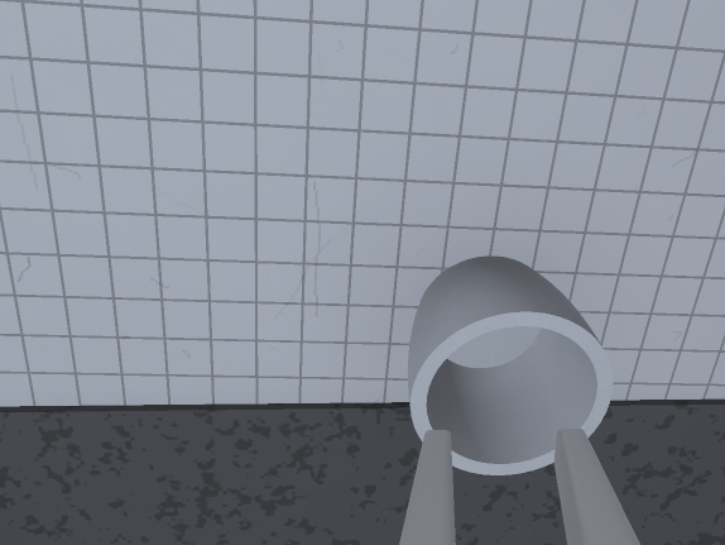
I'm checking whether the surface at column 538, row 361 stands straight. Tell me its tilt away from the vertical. 13°.
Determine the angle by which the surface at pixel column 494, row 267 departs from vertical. 12°.
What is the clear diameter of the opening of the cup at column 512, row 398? 4.2 centimeters.
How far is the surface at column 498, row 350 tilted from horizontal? 0°.
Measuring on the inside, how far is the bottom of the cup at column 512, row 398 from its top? 3.5 centimeters.
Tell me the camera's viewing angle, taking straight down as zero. 29°.
